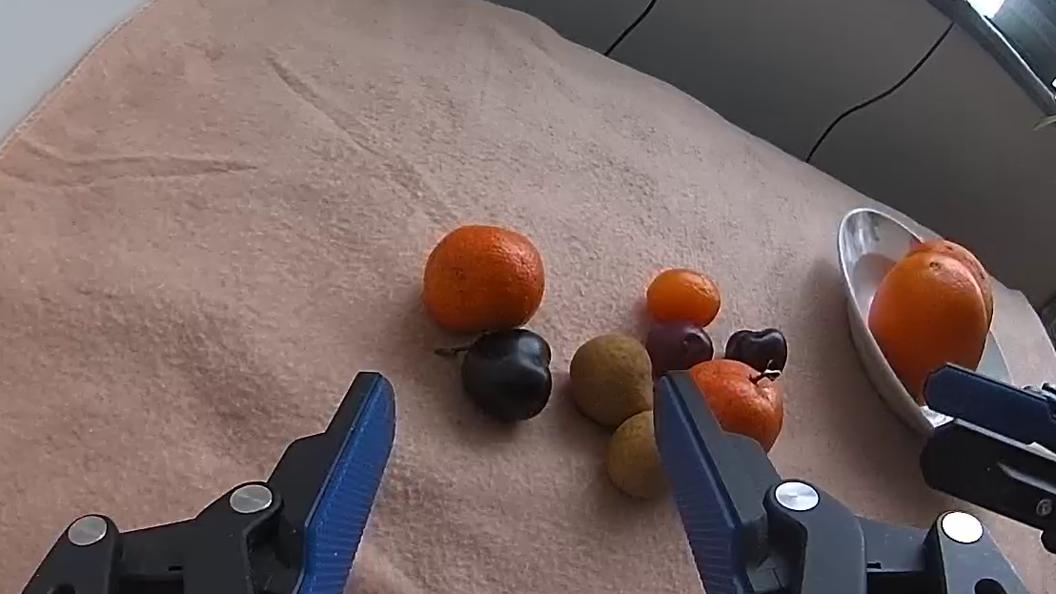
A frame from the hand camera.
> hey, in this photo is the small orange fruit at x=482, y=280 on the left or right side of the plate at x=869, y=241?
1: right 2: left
2
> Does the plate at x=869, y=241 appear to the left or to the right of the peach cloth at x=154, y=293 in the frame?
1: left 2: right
2
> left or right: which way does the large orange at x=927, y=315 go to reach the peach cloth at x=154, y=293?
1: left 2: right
1
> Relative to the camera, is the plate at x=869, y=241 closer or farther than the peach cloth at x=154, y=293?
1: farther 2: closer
1
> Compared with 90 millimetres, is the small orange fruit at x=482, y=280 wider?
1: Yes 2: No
2
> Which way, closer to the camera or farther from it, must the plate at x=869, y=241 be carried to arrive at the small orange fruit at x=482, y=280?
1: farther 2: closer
2
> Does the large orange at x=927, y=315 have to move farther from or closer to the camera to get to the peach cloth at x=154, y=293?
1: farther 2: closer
2
